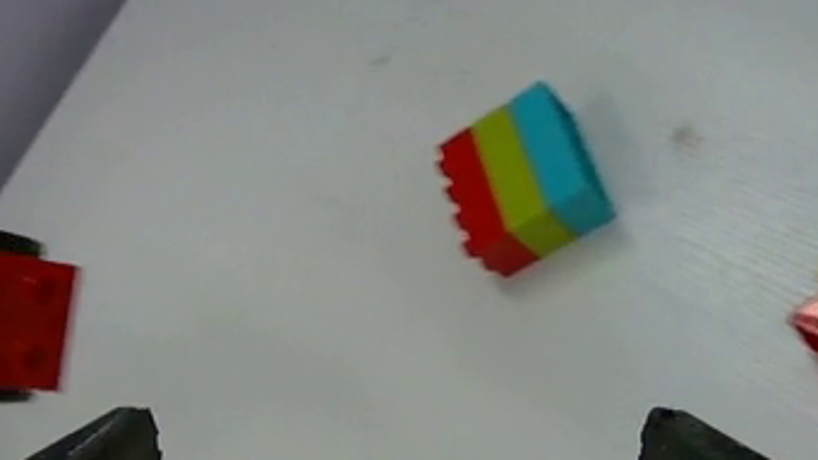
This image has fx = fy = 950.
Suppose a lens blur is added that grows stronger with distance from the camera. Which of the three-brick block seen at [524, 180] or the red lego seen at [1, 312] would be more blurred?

the three-brick block

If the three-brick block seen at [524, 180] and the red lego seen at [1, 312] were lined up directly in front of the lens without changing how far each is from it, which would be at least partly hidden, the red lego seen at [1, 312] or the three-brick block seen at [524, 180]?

the three-brick block

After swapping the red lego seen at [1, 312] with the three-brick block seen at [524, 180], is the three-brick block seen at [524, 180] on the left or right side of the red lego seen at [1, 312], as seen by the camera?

left

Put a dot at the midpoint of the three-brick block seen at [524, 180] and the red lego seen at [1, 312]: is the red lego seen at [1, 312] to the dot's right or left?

left

